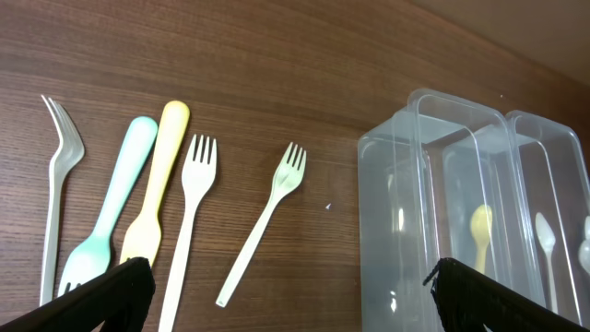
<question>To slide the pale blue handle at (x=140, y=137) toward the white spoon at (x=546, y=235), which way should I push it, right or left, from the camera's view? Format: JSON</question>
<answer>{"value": "right"}</answer>
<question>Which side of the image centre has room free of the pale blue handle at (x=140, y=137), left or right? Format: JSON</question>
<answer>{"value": "right"}</answer>
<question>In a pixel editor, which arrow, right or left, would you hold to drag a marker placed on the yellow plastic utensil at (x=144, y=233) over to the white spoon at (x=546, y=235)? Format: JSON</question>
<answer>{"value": "right"}</answer>
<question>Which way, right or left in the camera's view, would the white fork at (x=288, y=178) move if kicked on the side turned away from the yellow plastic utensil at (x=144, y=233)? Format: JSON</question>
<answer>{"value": "left"}</answer>
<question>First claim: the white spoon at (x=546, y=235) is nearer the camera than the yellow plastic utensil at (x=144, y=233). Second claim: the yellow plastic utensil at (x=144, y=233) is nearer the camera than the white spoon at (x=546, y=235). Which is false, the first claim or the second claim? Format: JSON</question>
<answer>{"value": "the first claim"}</answer>
